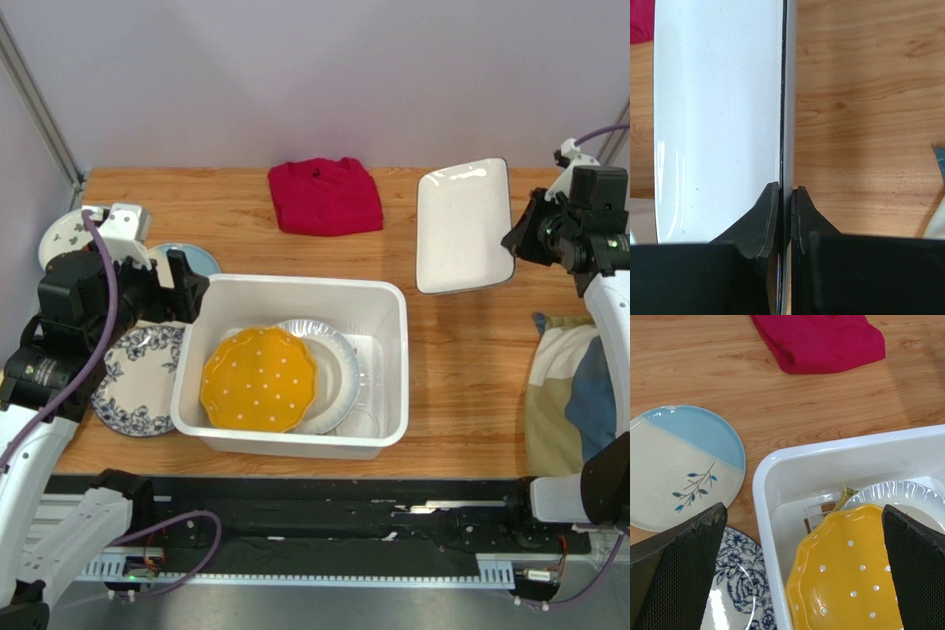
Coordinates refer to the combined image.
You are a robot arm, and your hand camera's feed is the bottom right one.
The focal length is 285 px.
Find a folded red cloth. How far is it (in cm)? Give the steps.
Position in the image: (819, 339)
Endpoints: (766, 344), (884, 344)
Span in pixels = 884 − 766 = 118 px
Actual span ≈ 23.3 cm
Depth = focal length × actual span / span in pixels = 285 × 23.3 / 118 = 56.3 cm
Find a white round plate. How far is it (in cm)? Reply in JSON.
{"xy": [914, 502], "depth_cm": 38.8}
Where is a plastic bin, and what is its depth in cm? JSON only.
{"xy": [765, 479], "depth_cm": 28.4}
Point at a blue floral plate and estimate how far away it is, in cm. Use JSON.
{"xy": [741, 590], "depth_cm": 38.6}
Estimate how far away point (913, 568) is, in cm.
10.5
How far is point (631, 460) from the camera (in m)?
0.43
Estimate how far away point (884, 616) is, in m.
0.33
